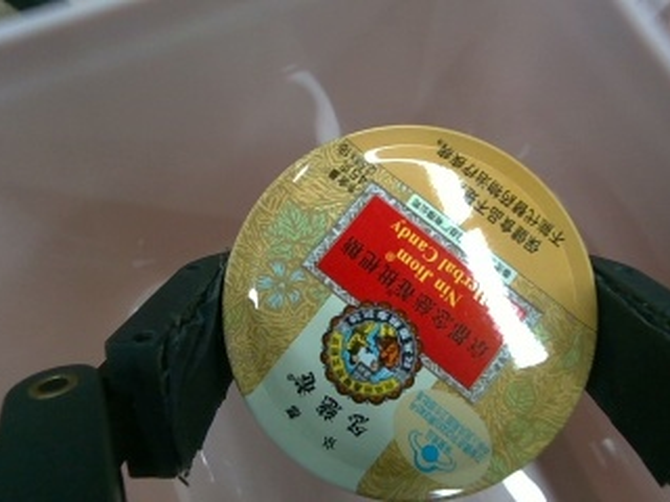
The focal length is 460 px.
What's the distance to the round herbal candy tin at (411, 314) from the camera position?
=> Around 7.8 cm.
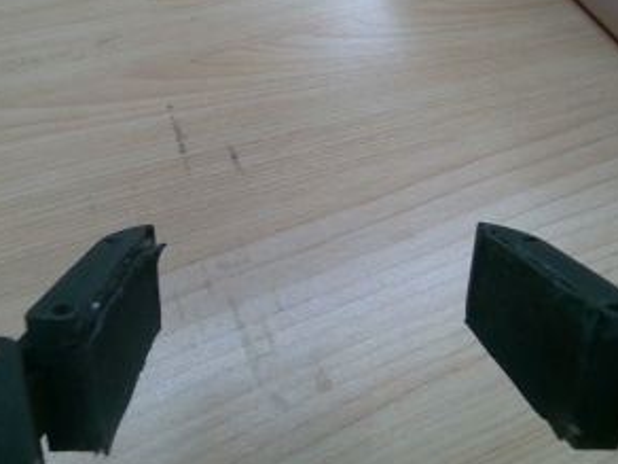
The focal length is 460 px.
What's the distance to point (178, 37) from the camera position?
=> Around 23.4 cm.
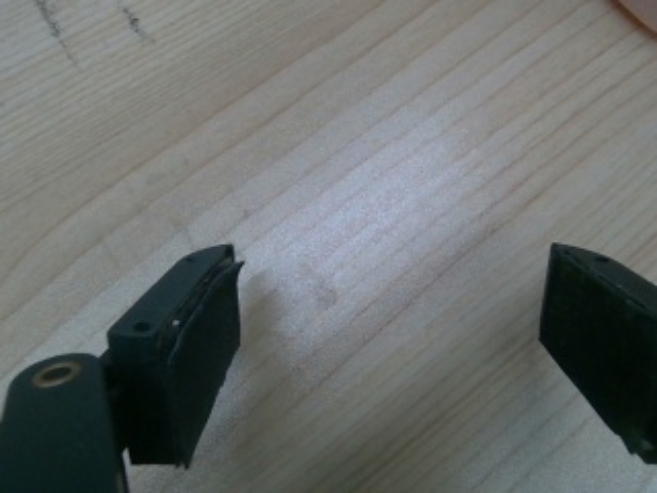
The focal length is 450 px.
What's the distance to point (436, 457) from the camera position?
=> Around 10.6 cm.
